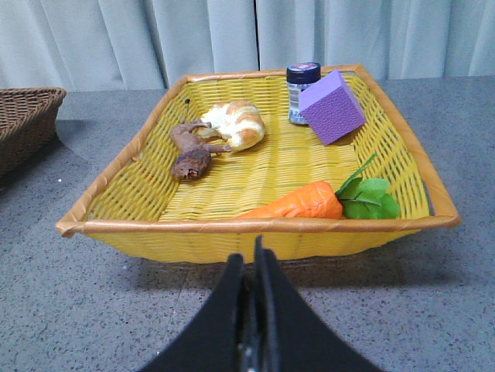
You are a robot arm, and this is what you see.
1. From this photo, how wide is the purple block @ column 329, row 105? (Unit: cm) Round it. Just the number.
6
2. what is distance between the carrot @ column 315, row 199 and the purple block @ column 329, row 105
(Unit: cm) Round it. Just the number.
18
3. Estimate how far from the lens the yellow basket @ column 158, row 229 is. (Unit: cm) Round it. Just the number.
27
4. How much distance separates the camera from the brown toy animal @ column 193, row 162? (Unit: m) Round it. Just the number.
0.44
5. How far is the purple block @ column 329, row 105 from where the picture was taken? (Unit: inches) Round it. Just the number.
18
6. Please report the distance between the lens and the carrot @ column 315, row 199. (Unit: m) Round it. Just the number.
0.33
